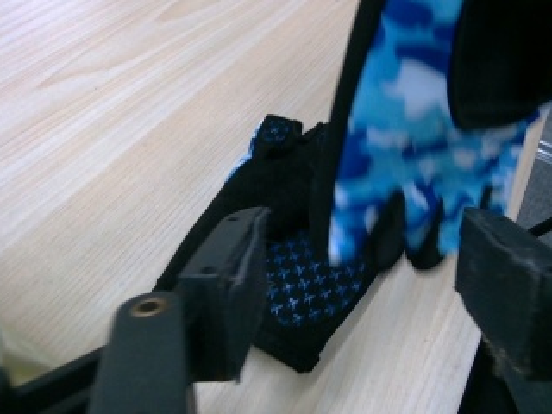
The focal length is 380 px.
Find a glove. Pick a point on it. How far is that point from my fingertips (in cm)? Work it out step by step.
Where the fingertips would meet: pixel (364, 232), depth ~ 11.4 cm
Glove: pixel (316, 292), depth ~ 15.0 cm
Forward = object depth - fingertip depth = 15.0 - 11.4 = 3.6 cm
Right of the fingertips ~ -1.6 cm
Down from the fingertips ~ 2.7 cm
Distance = sqrt(forward**2 + right**2 + down**2) = sqrt(3.6**2 + (-1.6)**2 + 2.7**2) = 4.8 cm
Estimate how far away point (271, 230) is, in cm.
16.1
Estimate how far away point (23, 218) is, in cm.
16.3
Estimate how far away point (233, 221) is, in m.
0.094
